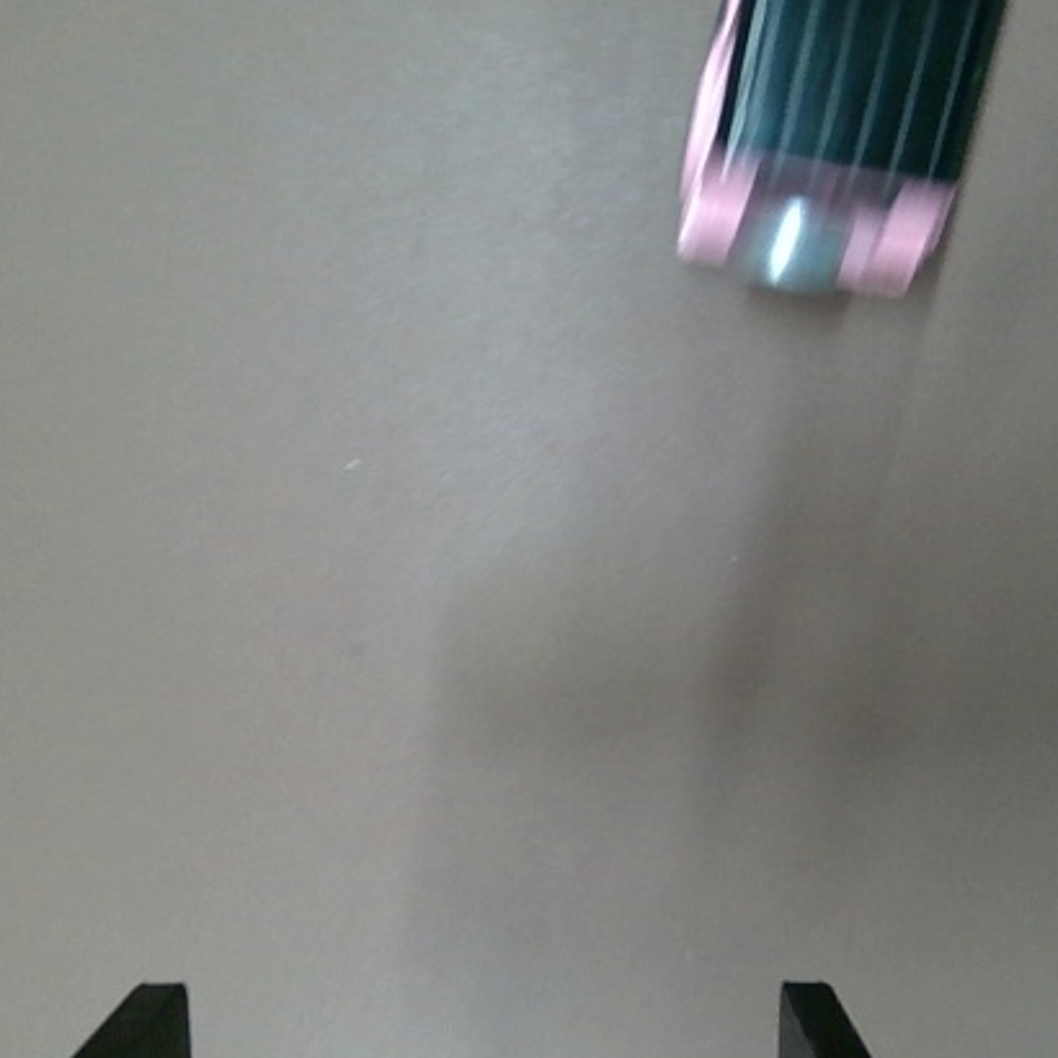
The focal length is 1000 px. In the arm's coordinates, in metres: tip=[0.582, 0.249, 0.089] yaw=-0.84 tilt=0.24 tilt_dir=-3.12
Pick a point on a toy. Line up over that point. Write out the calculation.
Toy: at (845, 135)
Where the gripper would land: (567, 767)
Gap right in the image ≈ 0.056 m
Gap up in the image ≈ 0.137 m
Image right, in the arm's axes = (cos(yaw), sin(yaw)) = (cos(-0.84), sin(-0.84)) = (0.667, -0.745)
Image up, in the arm's axes = (-sin(yaw), cos(yaw)) = (0.745, 0.667)
Move = gap right * image right + gap up * image up = 0.056 * (0.667, -0.745) + 0.137 * (0.745, 0.667) = (0.139, 0.050) m
Goal = tip + move = (0.582, 0.249) + (0.139, 0.050) = (0.721, 0.299) m
Distance to move = sqrt(0.139^2 + 0.050^2) = 0.148 m
Lined up already (within 0.02 m)? 0.148 >= 0.02, so no
